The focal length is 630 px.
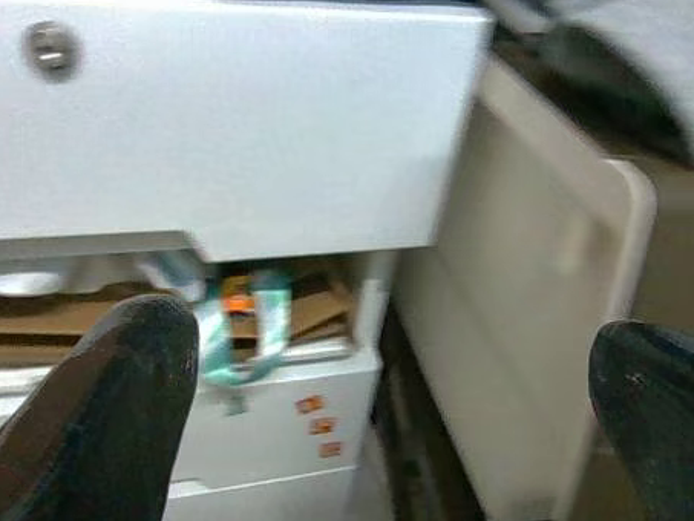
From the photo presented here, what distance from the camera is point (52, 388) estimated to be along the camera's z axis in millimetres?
69

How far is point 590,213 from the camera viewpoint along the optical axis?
0.250m

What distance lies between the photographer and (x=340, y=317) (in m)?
0.471

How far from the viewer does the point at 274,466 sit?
0.556 meters

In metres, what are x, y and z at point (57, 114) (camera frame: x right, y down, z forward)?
(-0.135, -0.068, 0.297)

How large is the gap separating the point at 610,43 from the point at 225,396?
1.166ft

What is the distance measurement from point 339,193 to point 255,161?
5.3cm

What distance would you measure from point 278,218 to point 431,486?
22.9cm

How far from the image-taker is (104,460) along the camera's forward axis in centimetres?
6.6

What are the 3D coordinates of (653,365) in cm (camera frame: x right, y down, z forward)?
(4.2, 1.4, 8.3)

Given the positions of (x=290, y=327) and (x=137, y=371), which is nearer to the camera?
(x=137, y=371)

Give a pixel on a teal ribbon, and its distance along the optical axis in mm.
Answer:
(271, 324), 427 mm

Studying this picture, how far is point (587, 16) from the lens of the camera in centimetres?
24.1

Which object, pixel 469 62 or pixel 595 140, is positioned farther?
pixel 469 62

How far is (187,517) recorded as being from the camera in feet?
1.902

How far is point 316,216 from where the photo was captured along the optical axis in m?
0.368

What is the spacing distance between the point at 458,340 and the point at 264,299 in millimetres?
133
